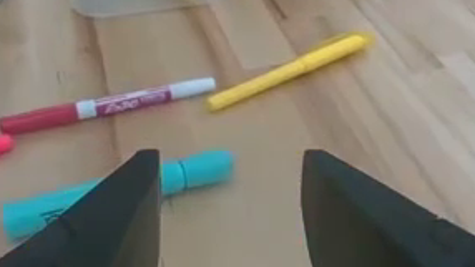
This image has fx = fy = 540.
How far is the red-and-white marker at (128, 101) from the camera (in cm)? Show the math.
Real span ≈ 13.4 cm
Opposite edges: (1, 127), (214, 84)
Apparent span = √((214 − 1)² + (127 − 84)²) = 217 px
Distance from the camera = focal length × real span / apparent span = 540 × 13.4 / 217 = 33.3 cm
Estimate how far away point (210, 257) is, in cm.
26.1
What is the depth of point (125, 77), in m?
0.365
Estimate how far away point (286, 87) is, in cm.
35.7
